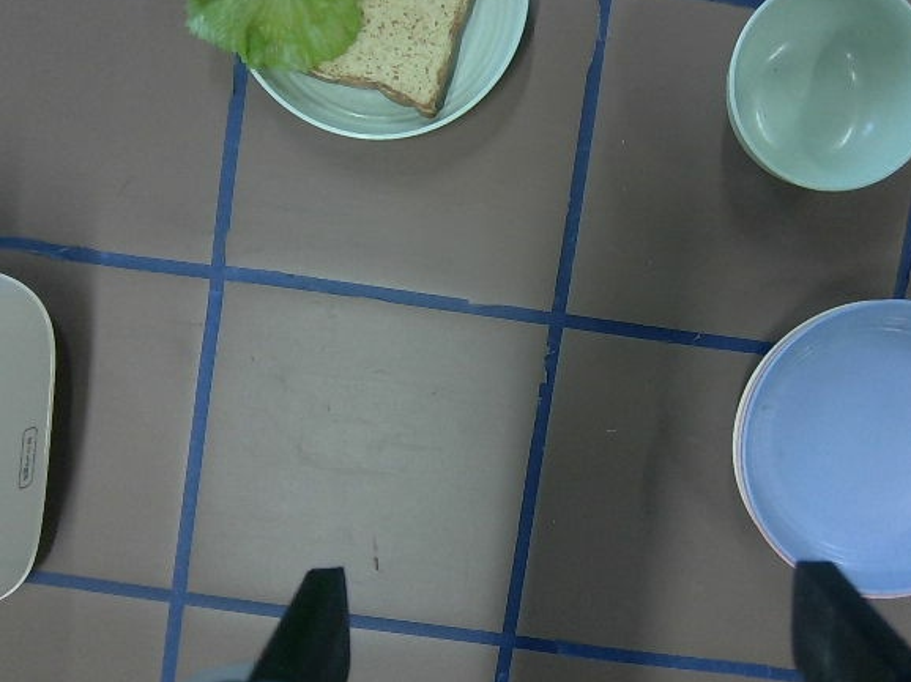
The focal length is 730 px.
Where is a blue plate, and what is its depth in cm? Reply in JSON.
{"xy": [873, 415], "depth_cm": 52.3}
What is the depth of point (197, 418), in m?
0.52
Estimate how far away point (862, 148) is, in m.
0.50
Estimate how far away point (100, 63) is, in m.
0.51
